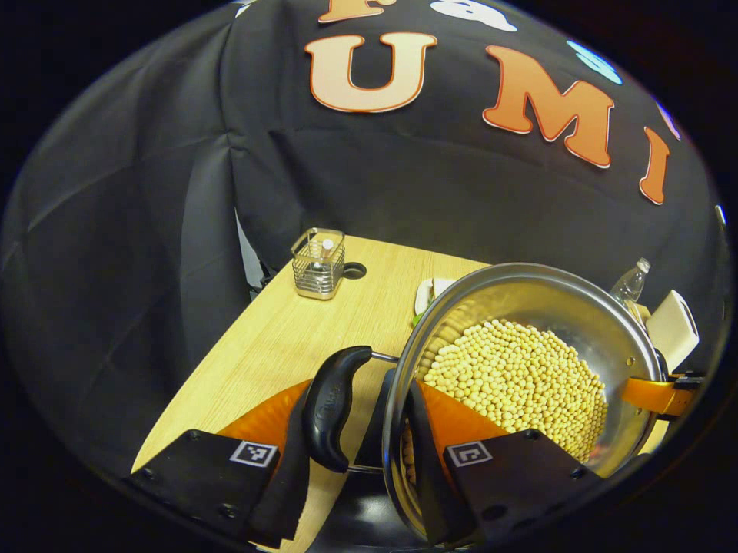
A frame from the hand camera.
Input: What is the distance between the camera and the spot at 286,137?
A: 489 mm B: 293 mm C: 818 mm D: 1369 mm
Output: A
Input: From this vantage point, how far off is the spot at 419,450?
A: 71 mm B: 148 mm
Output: A
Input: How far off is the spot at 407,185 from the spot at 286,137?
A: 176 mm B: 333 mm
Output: B
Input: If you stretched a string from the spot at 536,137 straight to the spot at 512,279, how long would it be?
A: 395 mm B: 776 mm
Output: A
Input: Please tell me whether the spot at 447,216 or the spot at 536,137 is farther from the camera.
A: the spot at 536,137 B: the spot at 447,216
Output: B
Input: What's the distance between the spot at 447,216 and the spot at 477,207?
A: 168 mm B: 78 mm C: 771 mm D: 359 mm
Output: B
